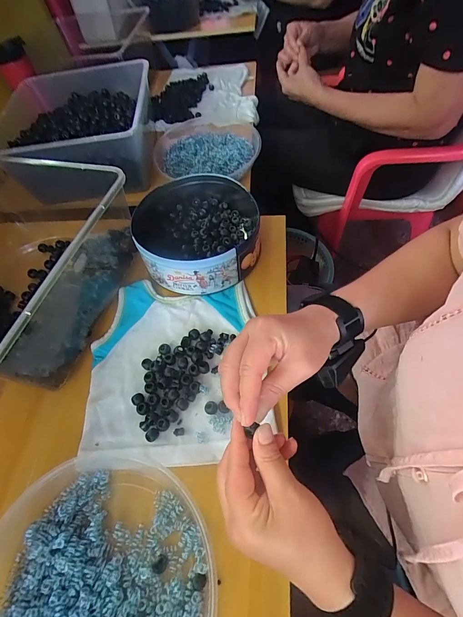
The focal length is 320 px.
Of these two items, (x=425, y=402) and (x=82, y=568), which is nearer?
(x=425, y=402)

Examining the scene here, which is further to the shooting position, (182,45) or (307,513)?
(182,45)

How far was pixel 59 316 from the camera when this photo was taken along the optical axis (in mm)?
463

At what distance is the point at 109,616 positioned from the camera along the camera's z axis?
0.290 m

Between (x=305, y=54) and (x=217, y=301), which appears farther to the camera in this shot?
(x=305, y=54)

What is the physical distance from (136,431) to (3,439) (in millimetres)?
184

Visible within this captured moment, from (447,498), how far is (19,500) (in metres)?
0.390

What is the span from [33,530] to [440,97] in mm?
836

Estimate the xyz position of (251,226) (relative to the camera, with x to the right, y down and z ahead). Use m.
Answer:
(0.034, -0.136, 0.526)

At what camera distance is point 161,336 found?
0.447 meters

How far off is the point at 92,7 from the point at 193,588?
1.350 metres

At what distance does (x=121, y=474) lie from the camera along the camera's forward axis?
1.197 feet

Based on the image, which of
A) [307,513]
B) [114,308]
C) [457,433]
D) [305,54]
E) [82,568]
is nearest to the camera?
[457,433]

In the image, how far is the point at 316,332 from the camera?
0.983 feet

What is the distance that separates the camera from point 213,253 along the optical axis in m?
0.482

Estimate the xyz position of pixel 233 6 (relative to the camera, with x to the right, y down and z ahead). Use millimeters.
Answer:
(7, -967, 1015)

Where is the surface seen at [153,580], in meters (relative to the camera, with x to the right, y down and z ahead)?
(-0.076, 0.266, 0.310)

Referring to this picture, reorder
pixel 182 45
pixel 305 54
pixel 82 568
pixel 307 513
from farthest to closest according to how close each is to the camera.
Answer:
pixel 182 45 > pixel 305 54 > pixel 82 568 > pixel 307 513

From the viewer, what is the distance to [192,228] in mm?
513

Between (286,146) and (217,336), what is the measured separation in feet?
2.114

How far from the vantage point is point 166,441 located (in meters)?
0.378

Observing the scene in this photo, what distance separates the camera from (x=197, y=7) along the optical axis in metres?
0.951

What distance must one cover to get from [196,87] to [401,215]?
0.641 m
